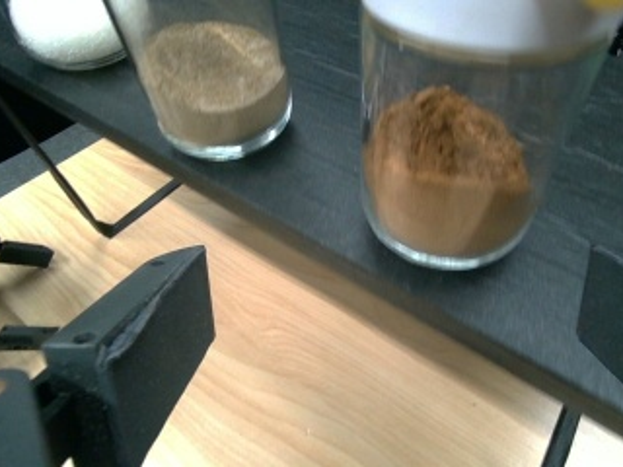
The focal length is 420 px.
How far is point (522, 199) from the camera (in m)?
0.13
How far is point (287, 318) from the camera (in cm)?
37.5
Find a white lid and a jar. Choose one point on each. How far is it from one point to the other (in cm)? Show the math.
White lid: pixel (485, 26), depth ≈ 8.9 cm
Jar: pixel (481, 67), depth ≈ 9.5 cm
Difference across the image ≈ 0.6 cm
Depth difference = 9.5 - 8.9 = 0.6 cm
Straight-line distance = √(difference across the image² + depth difference²) = √(0.6² + 0.6²) = 0.8 cm
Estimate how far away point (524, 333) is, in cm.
13.4
